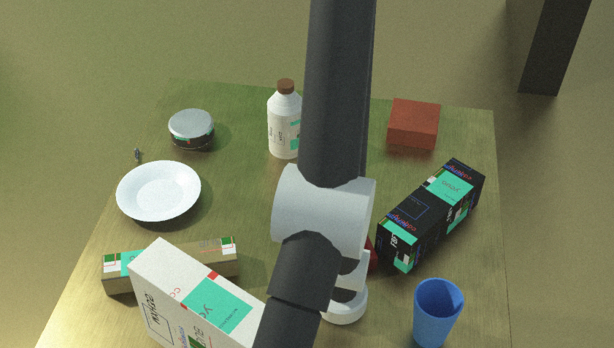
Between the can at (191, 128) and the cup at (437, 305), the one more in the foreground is the cup.
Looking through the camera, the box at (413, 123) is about 1.20 m away.
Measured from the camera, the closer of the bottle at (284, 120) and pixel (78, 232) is the bottle at (284, 120).
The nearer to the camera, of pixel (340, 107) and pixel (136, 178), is pixel (340, 107).
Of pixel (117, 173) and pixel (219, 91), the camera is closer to pixel (219, 91).
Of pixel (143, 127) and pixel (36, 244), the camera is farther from pixel (143, 127).
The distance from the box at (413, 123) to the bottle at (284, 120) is 0.25 m.
